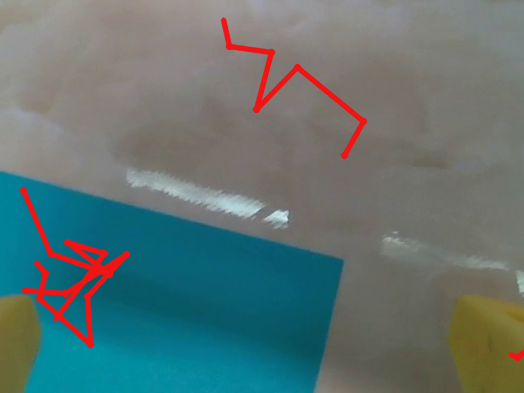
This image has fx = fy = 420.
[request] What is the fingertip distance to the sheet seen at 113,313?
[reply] It's 4.2 centimeters.
